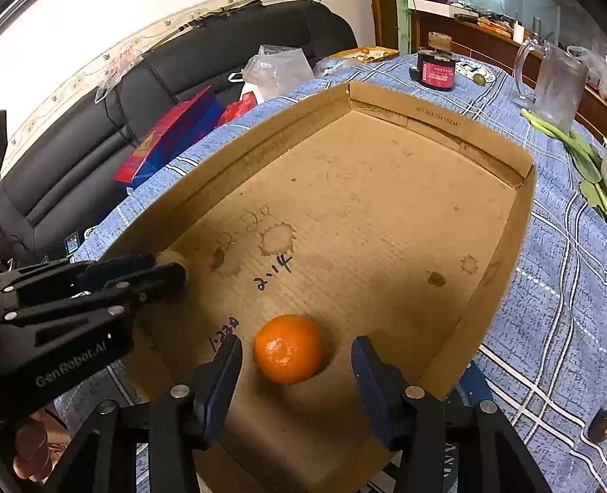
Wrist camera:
How far does the spot at x=367, y=185 lie from the point of view of this shot? Write numbers in words.
nineteen centimetres
Assess if the spot at x=296, y=247 is at a larger distance from the camera than the spot at x=290, y=359.
yes
Checking: how far is the cardboard box at x=508, y=252 from the spot at x=185, y=443? Write numbers in words.
eighteen centimetres
Is the cardboard box at x=508, y=252 farther from the camera than the spot at x=129, y=325, or is it the other way around?
the cardboard box at x=508, y=252
What's the range from the camera to the spot at x=185, y=443? Write numbers in words.
five centimetres
In terms of distance from the camera, by what margin does the spot at x=450, y=190 exceed the spot at x=165, y=287? Write numbers in words.
five centimetres
